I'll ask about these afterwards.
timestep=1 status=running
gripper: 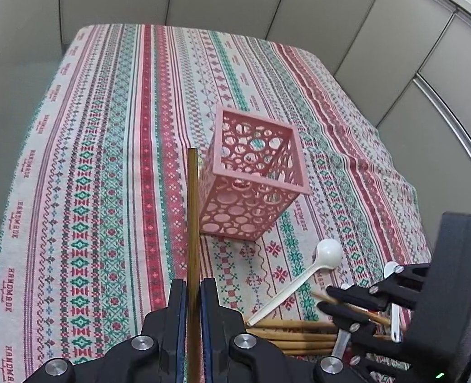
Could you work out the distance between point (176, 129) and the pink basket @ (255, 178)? 19.3 cm.
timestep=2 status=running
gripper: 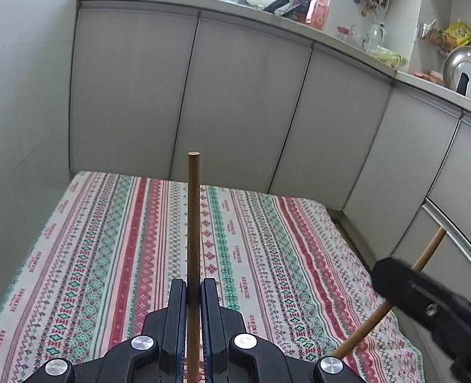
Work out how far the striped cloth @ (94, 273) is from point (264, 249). 29.0 cm.
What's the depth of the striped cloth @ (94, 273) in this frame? 33.3 cm.
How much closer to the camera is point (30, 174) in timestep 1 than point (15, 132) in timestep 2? 25.3 cm.
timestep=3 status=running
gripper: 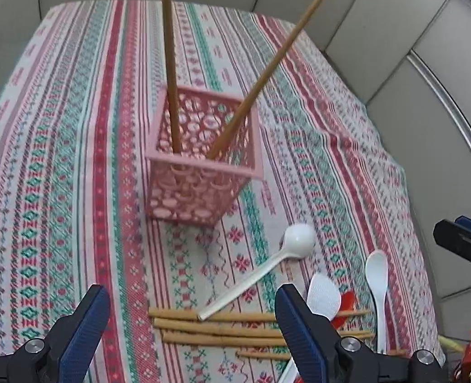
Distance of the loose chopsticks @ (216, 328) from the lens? 21.5 cm.
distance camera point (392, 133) 87.4 cm.
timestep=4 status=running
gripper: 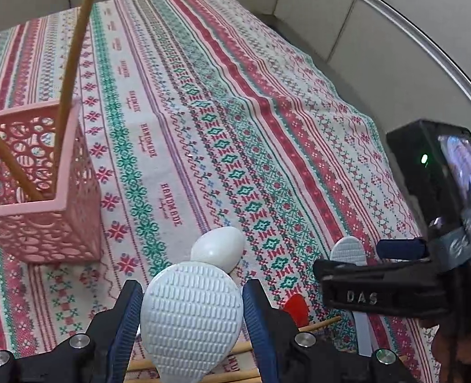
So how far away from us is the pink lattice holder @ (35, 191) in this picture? 16.4 cm.
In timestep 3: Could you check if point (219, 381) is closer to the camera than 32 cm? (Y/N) Y.
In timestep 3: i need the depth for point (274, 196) 31.0 cm.
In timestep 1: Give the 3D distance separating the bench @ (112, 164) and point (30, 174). 9.5 cm.
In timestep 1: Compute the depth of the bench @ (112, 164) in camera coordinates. 28.4 cm.
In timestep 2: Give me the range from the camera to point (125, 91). 84.9 cm.
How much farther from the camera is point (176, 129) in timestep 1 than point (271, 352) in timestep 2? 28.2 cm.
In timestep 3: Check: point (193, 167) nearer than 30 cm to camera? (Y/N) Y.
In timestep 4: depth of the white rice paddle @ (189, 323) 10.5 cm.
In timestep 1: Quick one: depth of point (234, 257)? 27.1 cm.
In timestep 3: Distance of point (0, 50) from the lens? 46.3 cm.
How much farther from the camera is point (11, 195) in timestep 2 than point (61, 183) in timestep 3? 28.3 cm.
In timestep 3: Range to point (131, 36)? 39.1 cm.
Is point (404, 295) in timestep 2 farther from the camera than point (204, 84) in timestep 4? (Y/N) N.
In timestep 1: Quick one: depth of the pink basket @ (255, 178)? 19.9 cm.
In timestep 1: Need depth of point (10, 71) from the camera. 45.8 cm.
